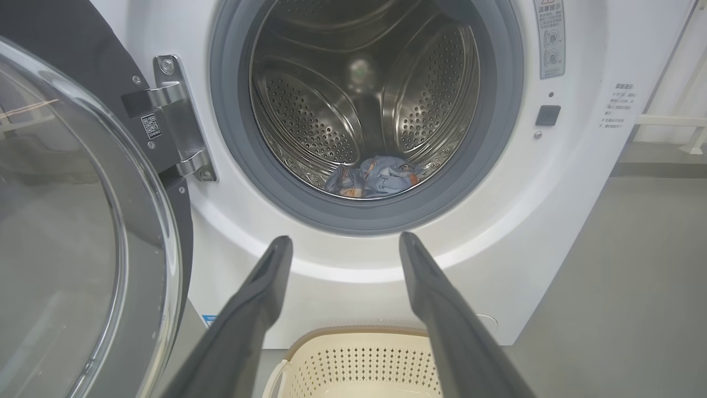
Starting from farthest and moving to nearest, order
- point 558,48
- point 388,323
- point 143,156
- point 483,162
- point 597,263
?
point 597,263
point 388,323
point 483,162
point 558,48
point 143,156

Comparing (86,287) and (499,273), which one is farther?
(499,273)

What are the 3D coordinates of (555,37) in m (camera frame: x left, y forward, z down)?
(-0.188, 0.242, -0.146)

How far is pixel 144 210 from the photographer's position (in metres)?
0.176

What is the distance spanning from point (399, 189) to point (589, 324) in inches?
20.57

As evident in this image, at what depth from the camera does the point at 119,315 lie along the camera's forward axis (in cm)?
21.0

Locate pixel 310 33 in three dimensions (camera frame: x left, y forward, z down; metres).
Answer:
(0.079, 0.487, -0.293)

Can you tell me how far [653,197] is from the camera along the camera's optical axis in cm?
94.7

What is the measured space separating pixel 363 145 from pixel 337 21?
24.4cm

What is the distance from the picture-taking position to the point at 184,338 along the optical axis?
525 millimetres

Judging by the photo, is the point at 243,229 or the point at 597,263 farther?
the point at 597,263

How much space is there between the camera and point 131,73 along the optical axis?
215 millimetres

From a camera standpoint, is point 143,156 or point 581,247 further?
point 581,247

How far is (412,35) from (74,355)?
600 millimetres

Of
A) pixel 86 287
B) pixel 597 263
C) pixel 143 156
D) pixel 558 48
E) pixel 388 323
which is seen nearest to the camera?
pixel 143 156

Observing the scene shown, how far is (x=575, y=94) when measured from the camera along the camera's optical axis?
26.6 centimetres

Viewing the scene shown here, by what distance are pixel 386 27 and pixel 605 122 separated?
0.368m

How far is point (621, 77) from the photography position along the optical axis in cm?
24.3

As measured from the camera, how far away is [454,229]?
36.6 cm

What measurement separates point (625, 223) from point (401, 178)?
90.3 cm

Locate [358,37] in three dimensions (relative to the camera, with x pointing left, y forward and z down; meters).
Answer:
(-0.010, 0.494, -0.288)

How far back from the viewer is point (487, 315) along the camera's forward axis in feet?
1.437

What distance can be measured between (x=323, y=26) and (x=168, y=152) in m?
0.366
